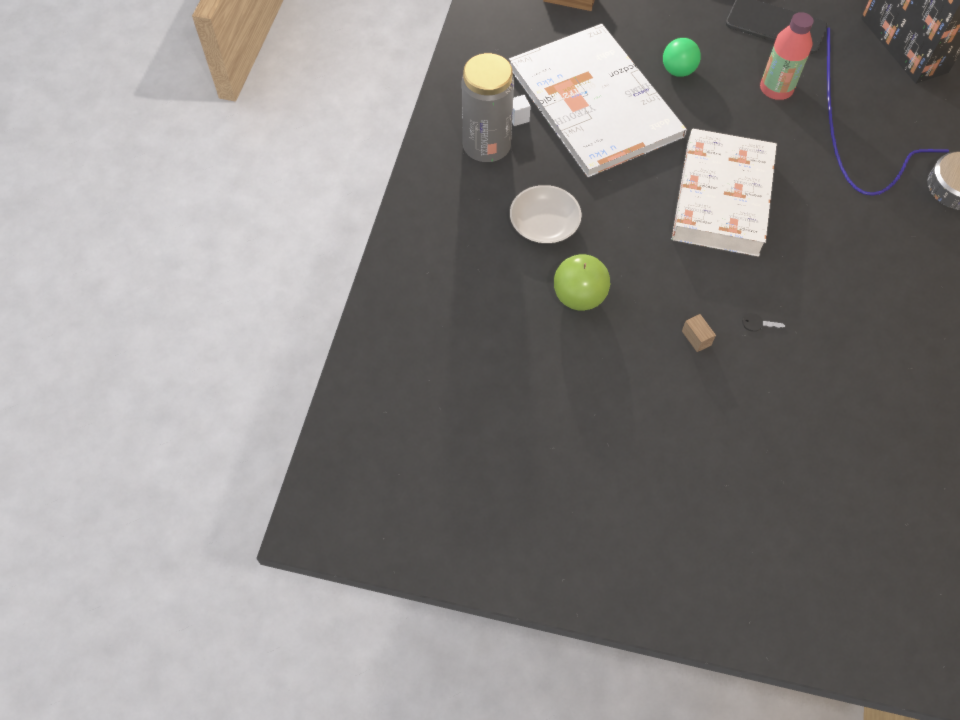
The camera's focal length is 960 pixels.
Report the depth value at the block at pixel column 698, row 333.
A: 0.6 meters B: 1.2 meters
B

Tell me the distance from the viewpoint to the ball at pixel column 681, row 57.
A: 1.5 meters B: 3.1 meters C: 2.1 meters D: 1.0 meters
A

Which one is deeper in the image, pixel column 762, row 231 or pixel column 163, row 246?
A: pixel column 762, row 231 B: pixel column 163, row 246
B

